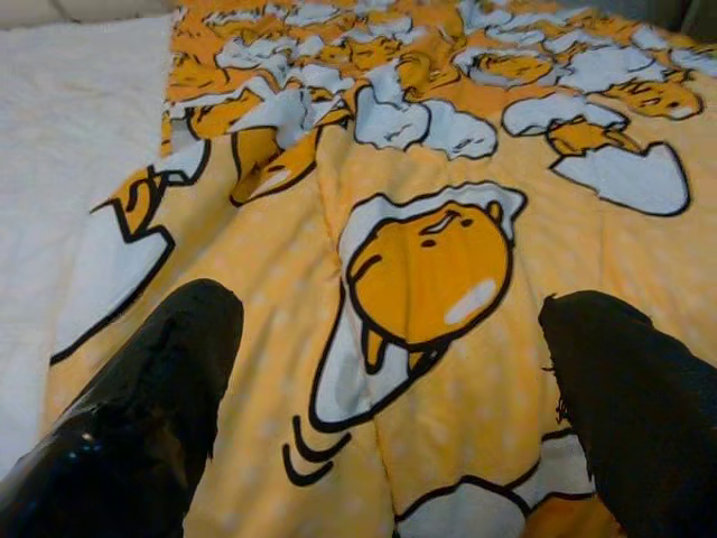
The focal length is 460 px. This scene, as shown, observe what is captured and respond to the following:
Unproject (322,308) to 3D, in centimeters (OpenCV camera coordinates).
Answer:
(-2.2, 3.0, 30.8)

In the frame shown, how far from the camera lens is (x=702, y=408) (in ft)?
0.201

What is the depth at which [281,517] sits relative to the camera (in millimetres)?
262

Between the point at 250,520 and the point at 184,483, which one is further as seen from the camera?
the point at 250,520

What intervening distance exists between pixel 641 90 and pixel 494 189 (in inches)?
13.28

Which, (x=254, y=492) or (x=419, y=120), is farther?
(x=419, y=120)

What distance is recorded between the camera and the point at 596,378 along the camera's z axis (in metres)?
0.083

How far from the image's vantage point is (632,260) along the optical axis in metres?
0.343

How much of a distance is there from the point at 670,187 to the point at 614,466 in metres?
0.428

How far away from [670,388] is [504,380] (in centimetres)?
23.4

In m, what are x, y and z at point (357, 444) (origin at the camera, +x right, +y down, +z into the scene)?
(0.002, 0.107, 0.272)

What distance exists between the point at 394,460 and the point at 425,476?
2.2cm

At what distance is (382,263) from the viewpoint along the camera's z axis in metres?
0.321

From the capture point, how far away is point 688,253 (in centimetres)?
34.9

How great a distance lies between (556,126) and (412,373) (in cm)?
36.5

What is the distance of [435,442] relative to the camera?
0.278 metres

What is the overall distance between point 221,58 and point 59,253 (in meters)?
0.518

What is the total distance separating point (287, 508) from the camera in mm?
263

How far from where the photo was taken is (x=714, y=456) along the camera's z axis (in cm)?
5.8

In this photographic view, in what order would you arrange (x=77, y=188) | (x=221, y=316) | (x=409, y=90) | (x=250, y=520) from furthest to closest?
(x=409, y=90) → (x=77, y=188) → (x=250, y=520) → (x=221, y=316)

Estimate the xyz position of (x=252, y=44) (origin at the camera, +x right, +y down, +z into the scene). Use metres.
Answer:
(-0.186, -0.403, 0.837)

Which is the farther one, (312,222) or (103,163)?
(103,163)

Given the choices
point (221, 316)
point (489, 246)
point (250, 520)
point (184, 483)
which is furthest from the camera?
point (489, 246)
